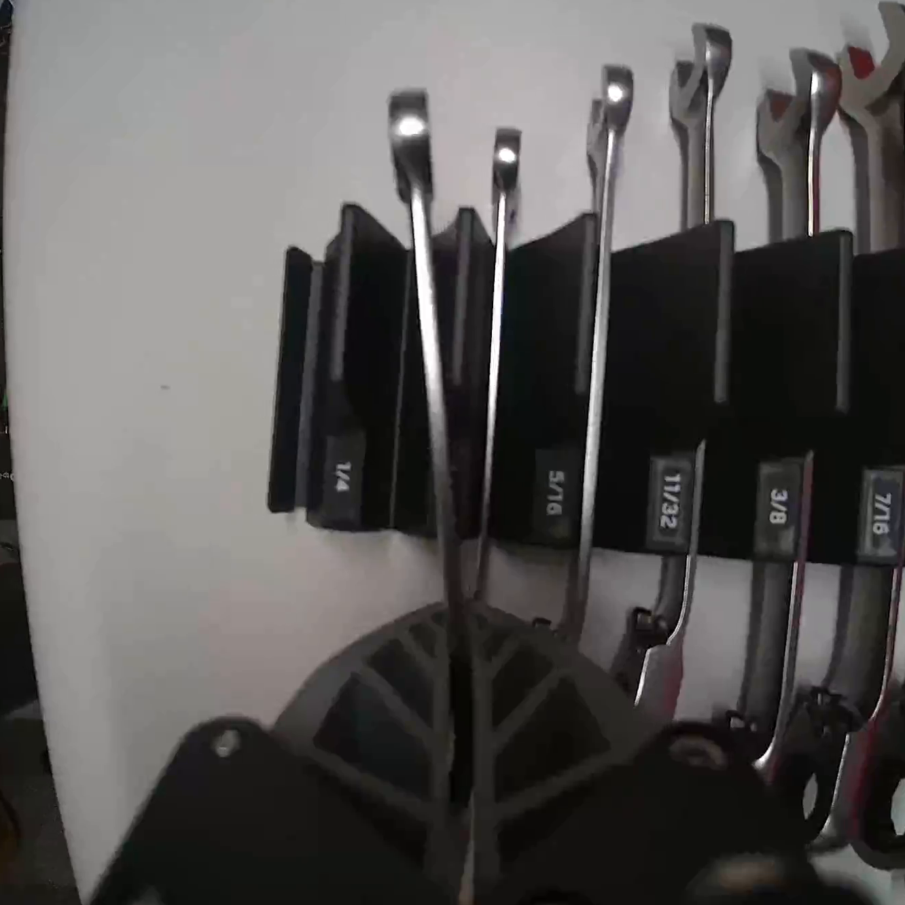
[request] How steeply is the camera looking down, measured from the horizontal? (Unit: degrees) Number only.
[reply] 84
